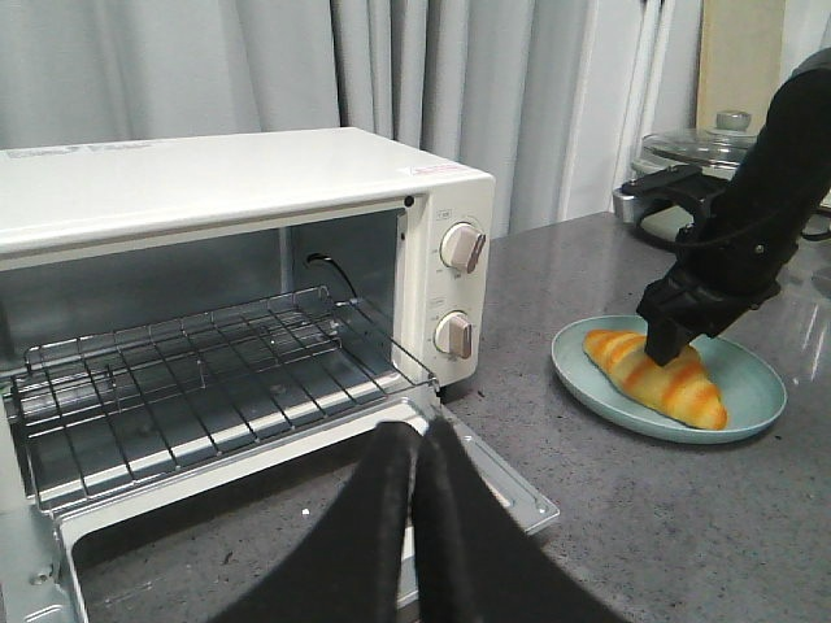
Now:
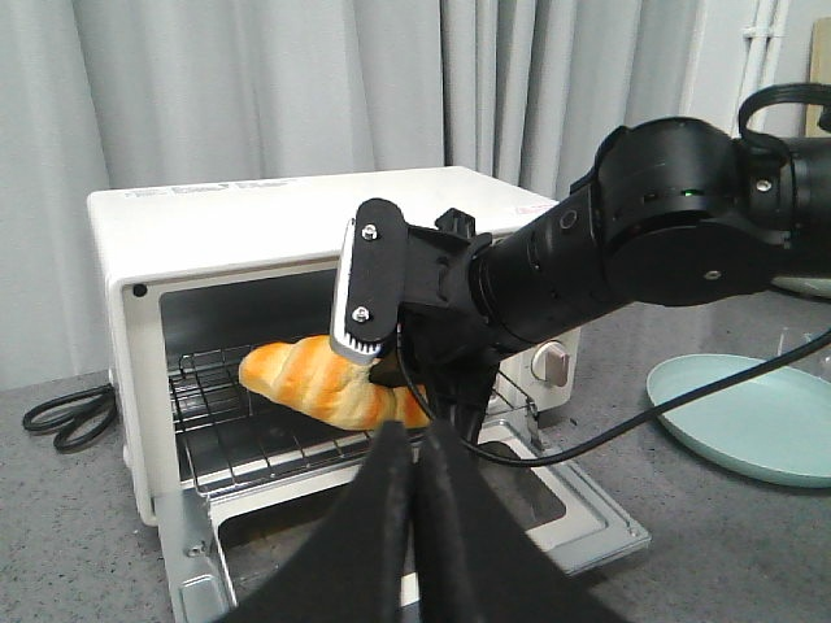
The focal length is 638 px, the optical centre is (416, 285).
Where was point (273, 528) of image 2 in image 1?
[144, 540]
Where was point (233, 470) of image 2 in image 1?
[84, 480]
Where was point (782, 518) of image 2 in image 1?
[688, 479]
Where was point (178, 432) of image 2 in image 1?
[19, 440]
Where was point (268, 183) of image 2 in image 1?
[127, 145]
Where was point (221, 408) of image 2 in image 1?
[75, 407]
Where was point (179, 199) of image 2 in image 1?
[12, 164]
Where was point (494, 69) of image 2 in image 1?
[387, 24]
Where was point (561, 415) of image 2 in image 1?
[468, 388]
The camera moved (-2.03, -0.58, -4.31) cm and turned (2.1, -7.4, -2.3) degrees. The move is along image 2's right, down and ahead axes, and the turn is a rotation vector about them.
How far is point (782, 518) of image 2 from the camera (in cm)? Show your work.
In image 1: (688, 479)
Lens distortion: small
With the camera's turn undone = (688, 479) rotated by (-2.1, 7.4, 2.3) degrees = (787, 532)
Shift in y = 532 - 518 = 14 px
Pixels from centre = 532 - 285 = 247 px
Depth = (focal length * move down - pixels from centre * move ahead) / shift = (638 * (-0.58) - 247 * (-4.31)) / 14 = (-370.04 - (-1064.57)) / 14 = 694.53 / 14 = 49.6 cm
